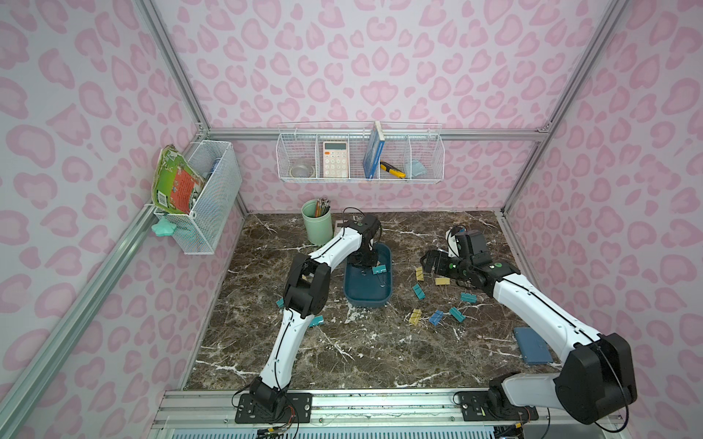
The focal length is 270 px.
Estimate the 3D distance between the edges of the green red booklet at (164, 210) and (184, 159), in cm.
17.1
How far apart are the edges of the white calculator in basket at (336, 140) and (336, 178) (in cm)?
13.3
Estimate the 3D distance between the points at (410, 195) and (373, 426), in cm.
85.5
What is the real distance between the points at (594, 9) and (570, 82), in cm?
17.9
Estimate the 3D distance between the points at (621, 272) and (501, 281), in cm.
45.8
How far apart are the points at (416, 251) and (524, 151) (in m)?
0.561
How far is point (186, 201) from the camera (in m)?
0.785
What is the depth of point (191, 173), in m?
0.811
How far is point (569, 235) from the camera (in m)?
0.919
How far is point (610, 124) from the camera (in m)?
0.762
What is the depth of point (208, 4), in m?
0.715
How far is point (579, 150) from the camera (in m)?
0.863
